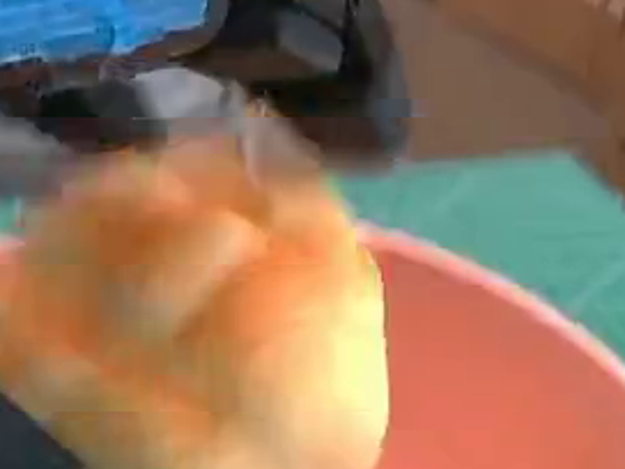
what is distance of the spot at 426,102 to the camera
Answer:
225.3 cm
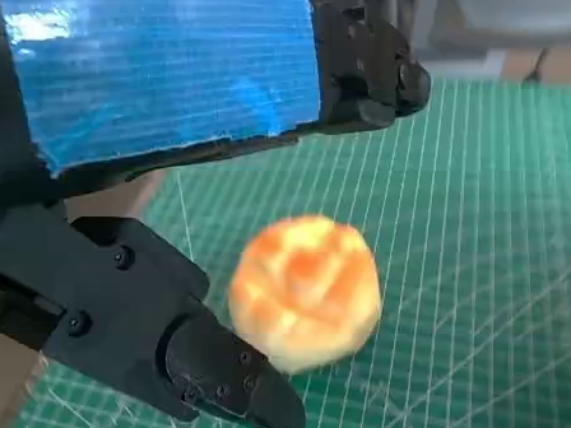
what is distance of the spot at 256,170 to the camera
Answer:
35.8 cm
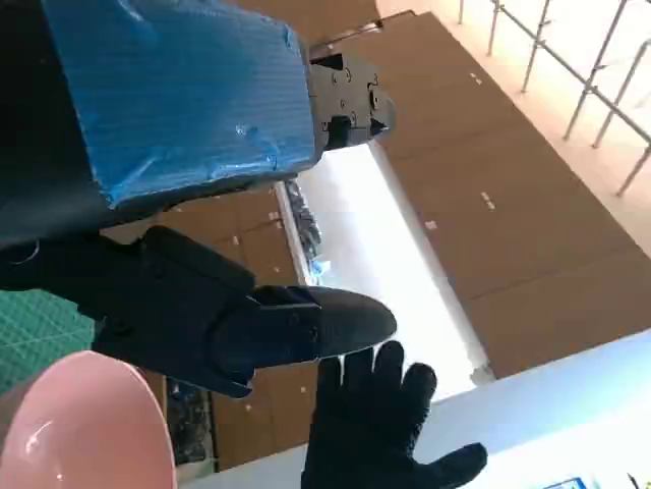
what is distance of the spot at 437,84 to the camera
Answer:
267.2 cm
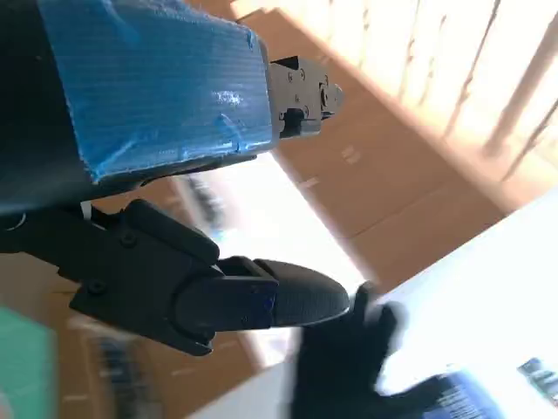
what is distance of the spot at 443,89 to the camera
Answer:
267.7 cm
